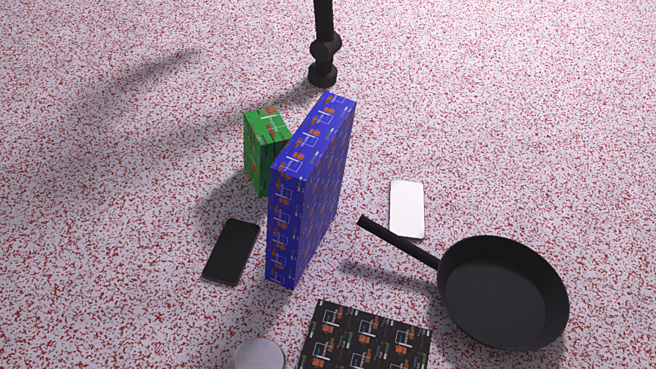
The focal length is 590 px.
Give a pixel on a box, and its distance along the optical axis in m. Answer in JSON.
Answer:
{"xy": [263, 145], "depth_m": 1.077}

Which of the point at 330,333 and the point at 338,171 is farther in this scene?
the point at 338,171

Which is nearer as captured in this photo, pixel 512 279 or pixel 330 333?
pixel 330 333

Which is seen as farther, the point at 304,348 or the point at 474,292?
the point at 474,292

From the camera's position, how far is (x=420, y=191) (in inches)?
48.53

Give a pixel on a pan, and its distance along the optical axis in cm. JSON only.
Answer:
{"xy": [494, 289], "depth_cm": 109.3}

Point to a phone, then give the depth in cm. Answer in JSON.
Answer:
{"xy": [407, 209], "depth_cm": 119.5}

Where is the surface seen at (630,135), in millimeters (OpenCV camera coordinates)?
(743, -120, 1441)

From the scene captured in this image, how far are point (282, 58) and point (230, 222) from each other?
54.7cm

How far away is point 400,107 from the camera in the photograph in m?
1.420

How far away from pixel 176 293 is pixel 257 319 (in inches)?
5.90

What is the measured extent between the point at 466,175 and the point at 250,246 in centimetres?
50.9

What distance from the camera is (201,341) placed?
38.12 inches

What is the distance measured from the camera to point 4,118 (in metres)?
1.258

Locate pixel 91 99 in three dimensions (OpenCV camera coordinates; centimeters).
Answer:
(-53.7, -19.3, 132.7)

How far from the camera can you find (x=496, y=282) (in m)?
1.103

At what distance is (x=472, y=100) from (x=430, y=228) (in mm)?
443

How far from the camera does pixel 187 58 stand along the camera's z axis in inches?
57.57

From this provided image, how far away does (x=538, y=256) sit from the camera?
1.106 metres

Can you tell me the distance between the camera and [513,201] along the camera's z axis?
4.109 ft
